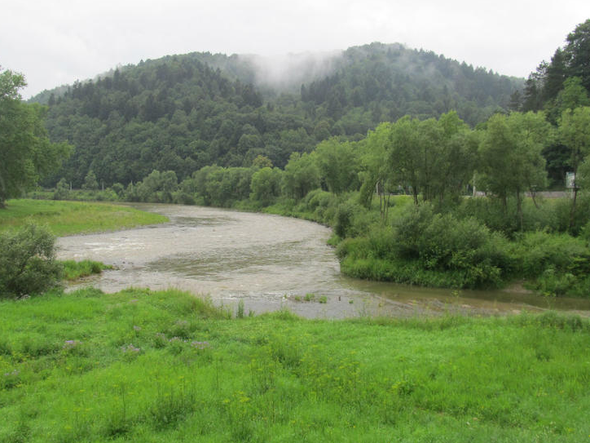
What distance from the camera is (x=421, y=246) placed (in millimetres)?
29455

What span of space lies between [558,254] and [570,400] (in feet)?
69.6

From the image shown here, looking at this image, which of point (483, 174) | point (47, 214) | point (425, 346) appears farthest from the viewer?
point (47, 214)

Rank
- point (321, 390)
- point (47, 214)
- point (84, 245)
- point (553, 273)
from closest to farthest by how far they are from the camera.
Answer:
point (321, 390), point (553, 273), point (84, 245), point (47, 214)

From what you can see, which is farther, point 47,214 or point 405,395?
point 47,214

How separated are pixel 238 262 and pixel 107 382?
964 inches

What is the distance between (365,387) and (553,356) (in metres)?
6.04

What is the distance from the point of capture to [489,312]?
21301mm

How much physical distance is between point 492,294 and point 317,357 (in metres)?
18.5

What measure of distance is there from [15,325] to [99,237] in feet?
119

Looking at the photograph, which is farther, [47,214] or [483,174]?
[47,214]

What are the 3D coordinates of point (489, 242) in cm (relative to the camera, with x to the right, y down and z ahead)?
(1299, 142, 2810)

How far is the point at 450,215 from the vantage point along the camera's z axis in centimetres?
3034

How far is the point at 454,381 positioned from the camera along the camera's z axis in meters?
10.1

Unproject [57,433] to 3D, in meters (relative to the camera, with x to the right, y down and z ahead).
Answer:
(-4.23, 3.78, 7.28)

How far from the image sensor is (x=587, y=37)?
71.7 meters

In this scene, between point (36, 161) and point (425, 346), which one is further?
point (36, 161)

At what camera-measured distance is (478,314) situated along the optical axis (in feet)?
67.4

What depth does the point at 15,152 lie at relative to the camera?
187 ft

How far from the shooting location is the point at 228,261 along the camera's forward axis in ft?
112

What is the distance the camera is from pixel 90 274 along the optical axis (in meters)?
27.6

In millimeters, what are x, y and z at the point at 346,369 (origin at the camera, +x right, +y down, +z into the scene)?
(1328, 3804, 10735)

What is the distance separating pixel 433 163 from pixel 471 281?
1251 centimetres
